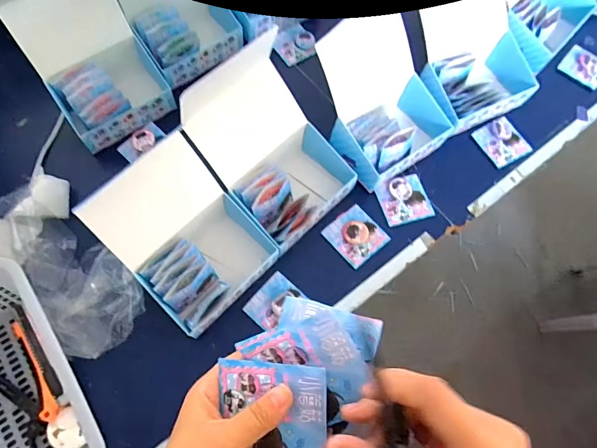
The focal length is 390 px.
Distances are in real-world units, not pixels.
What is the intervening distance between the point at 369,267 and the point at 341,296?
5.6 cm

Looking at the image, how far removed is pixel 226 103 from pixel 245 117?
0.032 metres

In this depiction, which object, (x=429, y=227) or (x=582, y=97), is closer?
(x=429, y=227)

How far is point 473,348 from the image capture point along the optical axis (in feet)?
4.367

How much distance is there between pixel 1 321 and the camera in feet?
1.507

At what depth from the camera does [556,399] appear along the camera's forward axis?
1.310 metres

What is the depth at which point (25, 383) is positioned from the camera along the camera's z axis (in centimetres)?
44.1

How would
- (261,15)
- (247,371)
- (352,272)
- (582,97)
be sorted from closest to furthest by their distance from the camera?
(247,371) < (352,272) < (261,15) < (582,97)

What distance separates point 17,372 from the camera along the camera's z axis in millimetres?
444

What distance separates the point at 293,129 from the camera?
53.1cm

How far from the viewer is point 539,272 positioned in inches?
53.77

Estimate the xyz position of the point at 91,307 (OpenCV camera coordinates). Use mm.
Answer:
(-254, 102, 457)

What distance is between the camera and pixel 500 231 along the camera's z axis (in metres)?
1.409

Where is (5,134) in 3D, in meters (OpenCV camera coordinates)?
(-0.457, -0.140, 0.570)

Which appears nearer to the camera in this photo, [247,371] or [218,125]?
[247,371]

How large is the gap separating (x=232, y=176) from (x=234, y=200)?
31 millimetres

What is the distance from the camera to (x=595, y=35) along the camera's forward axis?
0.757 meters

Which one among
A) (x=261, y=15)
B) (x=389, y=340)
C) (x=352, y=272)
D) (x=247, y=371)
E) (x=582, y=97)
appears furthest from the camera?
(x=389, y=340)

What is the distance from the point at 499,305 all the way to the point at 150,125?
1.243 metres

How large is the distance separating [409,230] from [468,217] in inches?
3.75

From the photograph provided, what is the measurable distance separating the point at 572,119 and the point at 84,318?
78.1 centimetres

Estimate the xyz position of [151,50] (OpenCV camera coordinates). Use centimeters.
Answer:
(-22.7, -26.8, 58.6)
